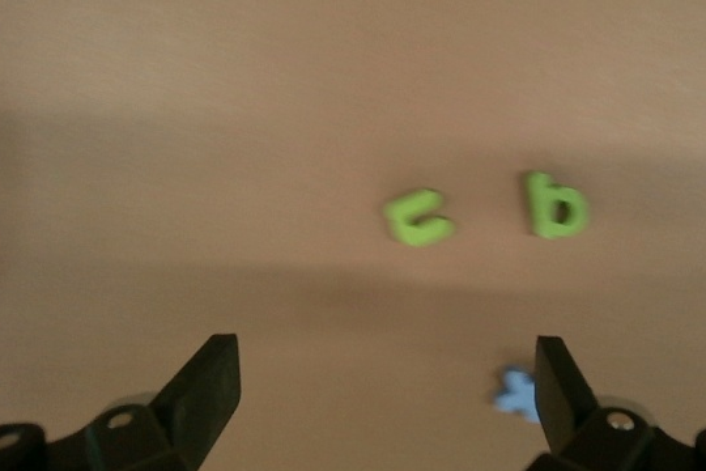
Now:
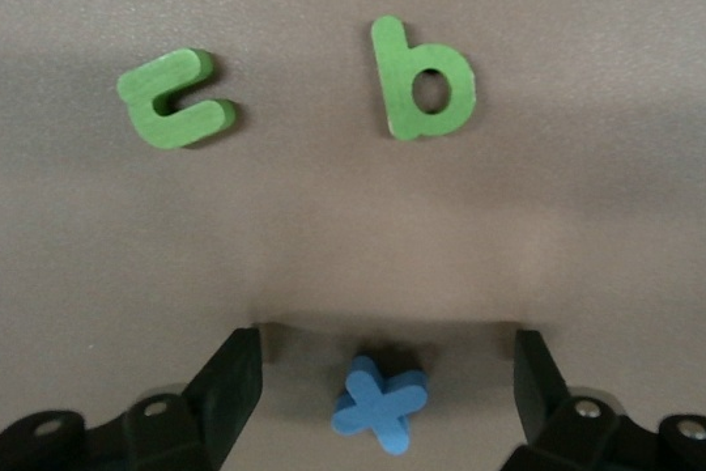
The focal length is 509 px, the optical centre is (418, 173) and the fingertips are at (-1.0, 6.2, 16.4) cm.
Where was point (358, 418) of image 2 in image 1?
[511, 401]
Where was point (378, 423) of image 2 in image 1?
[525, 405]
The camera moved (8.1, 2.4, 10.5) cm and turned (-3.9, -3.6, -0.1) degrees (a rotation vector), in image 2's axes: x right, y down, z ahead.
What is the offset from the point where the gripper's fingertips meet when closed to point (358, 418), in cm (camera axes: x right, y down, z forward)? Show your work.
Match in image 1: (511, 401)
Lens distortion: small
With the camera's turn undone = (511, 401) rotated by (3.9, 3.6, 0.1) degrees = (541, 363)
Disparity in x = 541 − 358 = 183 px
Pixels from centre = 541 − 418 = 123 px
Depth = (focal length × move right − pixels from centre × move ahead) / disparity = (509 × 8.1 − 123 × 10.5) / 183 = (4122.9 − 1291.5) / 183 = 2831.4 / 183 = 15.5 cm
Right of the camera = (x − centre x) × depth / focal length = (358 − 418) × 15.5 / 509 = -1.8 cm
Down from the camera = (y − centre y) × depth / focal length = (418 − 173) × 15.5 / 509 = 7.5 cm
From the fingertips = (right, down, depth) − fingertips = (-1.8, 7.5, 15.5) − (-1.0, 6.2, 16.4) = (-0.8, 1.3, -0.9) cm
Is that point where the fingertips would close? maybe
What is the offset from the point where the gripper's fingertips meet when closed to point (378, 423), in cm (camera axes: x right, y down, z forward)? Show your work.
Match in image 1: (525, 405)
Lens distortion: small
With the camera's turn undone = (525, 405) rotated by (3.9, 3.6, 0.1) degrees = (555, 368)
Disparity in x = 555 − 378 = 177 px
Pixels from centre = 555 − 418 = 137 px
Depth = (focal length × move right − pixels from centre × move ahead) / disparity = (509 × 8.1 − 137 × 10.5) / 177 = (4122.9 − 1438.5) / 177 = 2684.4 / 177 = 15.2 cm
Right of the camera = (x − centre x) × depth / focal length = (378 − 418) × 15.2 / 509 = -1.2 cm
Down from the camera = (y − centre y) × depth / focal length = (423 − 173) × 15.2 / 509 = 7.5 cm
From the fingertips = (right, down, depth) − fingertips = (-1.2, 7.5, 15.2) − (-1.0, 6.2, 16.4) = (-0.2, 1.3, -1.2) cm
Is that point where the fingertips would close? maybe
